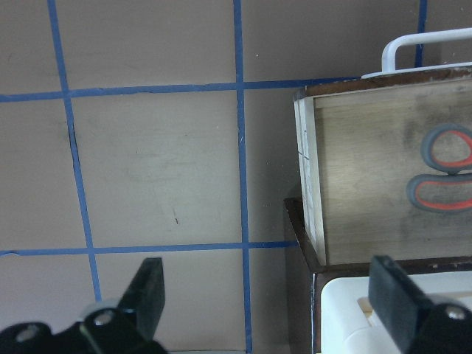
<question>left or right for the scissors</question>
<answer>Right.</answer>
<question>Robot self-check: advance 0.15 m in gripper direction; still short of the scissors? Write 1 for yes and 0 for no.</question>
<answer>1</answer>
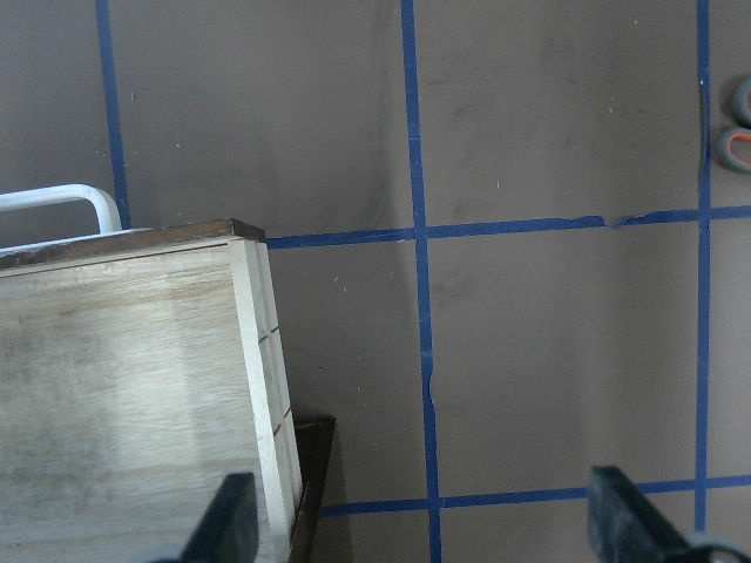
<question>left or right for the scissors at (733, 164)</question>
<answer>Right.</answer>
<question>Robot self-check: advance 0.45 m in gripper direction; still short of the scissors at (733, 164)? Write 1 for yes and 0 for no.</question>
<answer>0</answer>
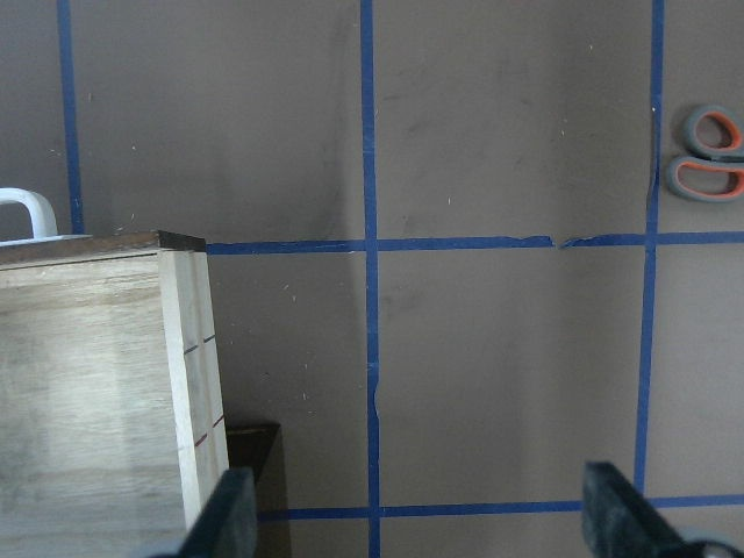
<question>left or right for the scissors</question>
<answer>Right.</answer>
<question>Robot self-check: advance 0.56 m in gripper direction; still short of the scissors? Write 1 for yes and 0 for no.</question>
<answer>0</answer>
